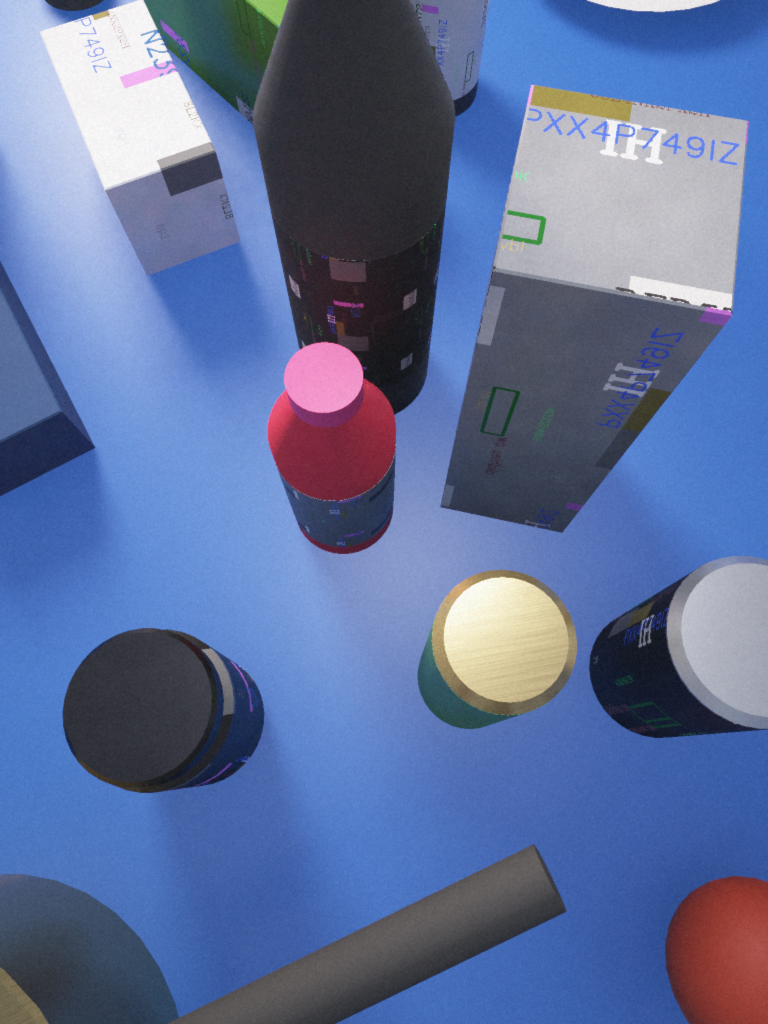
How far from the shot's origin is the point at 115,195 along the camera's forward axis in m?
0.409

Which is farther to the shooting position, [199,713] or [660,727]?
[660,727]

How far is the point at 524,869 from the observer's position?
236 mm

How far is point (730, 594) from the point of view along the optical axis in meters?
0.285

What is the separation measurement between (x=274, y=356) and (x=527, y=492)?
0.602 ft

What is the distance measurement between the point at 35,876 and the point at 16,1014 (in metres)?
0.057

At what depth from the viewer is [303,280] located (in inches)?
12.87

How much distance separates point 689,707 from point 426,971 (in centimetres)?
13.8

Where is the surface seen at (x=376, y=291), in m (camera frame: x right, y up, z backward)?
(-0.003, 0.096, -0.321)

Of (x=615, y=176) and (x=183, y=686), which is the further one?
(x=183, y=686)

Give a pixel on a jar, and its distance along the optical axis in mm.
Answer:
(161, 712), 284 mm

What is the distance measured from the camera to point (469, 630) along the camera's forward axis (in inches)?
10.57

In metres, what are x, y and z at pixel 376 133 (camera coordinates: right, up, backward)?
(-0.003, 0.128, -0.251)

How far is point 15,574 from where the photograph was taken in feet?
1.354

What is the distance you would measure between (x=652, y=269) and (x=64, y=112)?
0.473m

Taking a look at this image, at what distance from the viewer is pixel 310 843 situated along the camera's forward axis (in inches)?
14.53

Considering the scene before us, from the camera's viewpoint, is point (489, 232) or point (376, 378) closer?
point (376, 378)

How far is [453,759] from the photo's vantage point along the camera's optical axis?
38.2 cm
